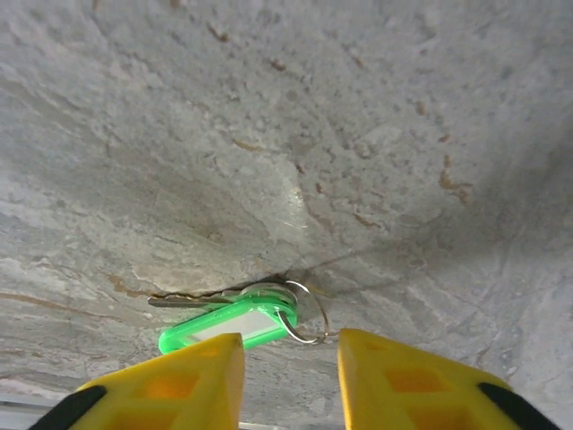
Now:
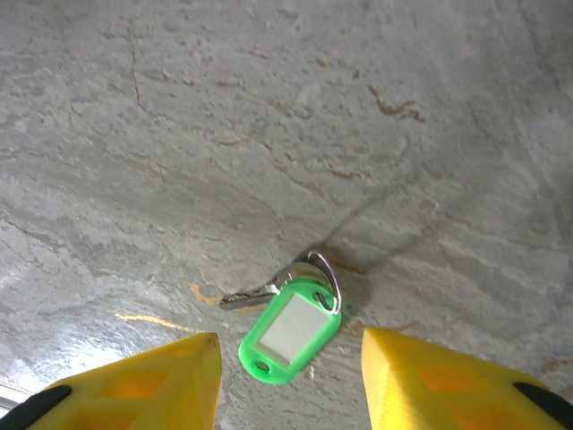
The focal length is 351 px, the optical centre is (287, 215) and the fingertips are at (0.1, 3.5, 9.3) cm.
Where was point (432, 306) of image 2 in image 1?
[370, 324]
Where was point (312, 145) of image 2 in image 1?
[352, 186]
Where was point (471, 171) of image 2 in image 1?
[466, 249]
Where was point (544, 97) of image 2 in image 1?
[551, 217]
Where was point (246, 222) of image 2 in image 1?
[226, 234]
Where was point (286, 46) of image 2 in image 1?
[396, 66]
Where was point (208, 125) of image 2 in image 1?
[224, 111]
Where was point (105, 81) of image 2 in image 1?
out of view
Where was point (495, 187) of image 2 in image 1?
[472, 263]
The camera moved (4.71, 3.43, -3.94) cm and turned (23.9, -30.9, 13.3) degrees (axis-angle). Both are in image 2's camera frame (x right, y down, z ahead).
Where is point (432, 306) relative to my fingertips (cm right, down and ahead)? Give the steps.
Same point in image 1: (370, 324)
Lens distortion: small
Corrected for the turn = (370, 324) rotated by (-23.9, 30.9, -13.3) degrees = (793, 559)
Parallax in x = 793 - 432 = 361 px
Pixels from centre = 793 - 287 = 506 px
Depth = (focal length * move right - pixels from centre * move ahead) / parallax = (351 * 4.71 - 506 * (-3.94)) / 361 = (1653.21 - (-1993.64)) / 361 = 3646.85 / 361 = 10.1 cm
Right of the camera = (x - centre x) * depth / focal length = (432 - 287) * 10.1 / 351 = 4.2 cm
Down from the camera = (y - centre y) * depth / focal length = (306 - 215) * 10.1 / 351 = 2.6 cm
Offset = (right, down, depth) - fingertips = (4.2, 2.6, 10.1) - (0.1, 3.5, 9.3) = (4.1, -0.9, 0.8) cm
Between the fingers? maybe
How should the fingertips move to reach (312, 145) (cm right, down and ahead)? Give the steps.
Same point in image 1: (352, 186)
Lens distortion: small
Corrected for the turn = (352, 186) rotated by (-23.9, 30.9, -13.3) degrees = (616, 306)
Parallax in x = 616 - 312 = 304 px
Pixels from centre = 616 - 287 = 329 px
Depth = (focal length * move right - pixels from centre * move ahead) / parallax = (351 * 4.71 - 329 * (-3.94)) / 304 = (1653.21 - (-1296.26)) / 304 = 2949.47 / 304 = 9.7 cm
Right of the camera = (x - centre x) * depth / focal length = (312 - 287) * 9.7 / 351 = 0.7 cm
Down from the camera = (y - centre y) * depth / focal length = (145 - 215) * 9.7 / 351 = -1.9 cm
Offset = (right, down, depth) - fingertips = (0.7, -1.9, 9.7) - (0.1, 3.5, 9.3) = (0.6, -5.4, 0.4) cm
Between the fingers? no
